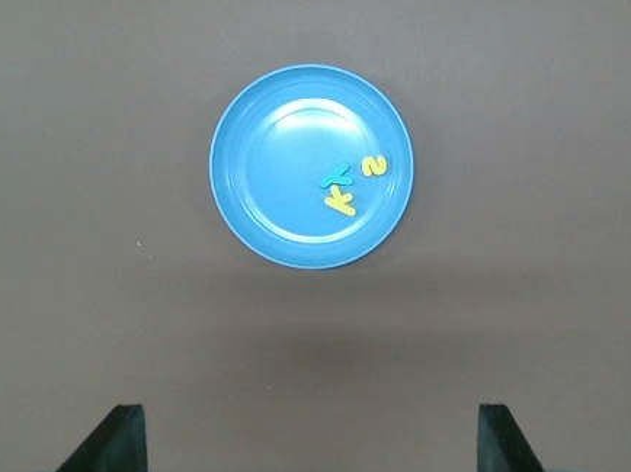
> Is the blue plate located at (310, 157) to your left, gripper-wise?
yes
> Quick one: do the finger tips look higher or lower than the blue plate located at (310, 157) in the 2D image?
lower
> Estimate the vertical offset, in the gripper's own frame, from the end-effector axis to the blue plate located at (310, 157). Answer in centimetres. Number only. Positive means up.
7.3
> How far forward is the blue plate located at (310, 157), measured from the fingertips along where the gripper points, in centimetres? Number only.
40.4
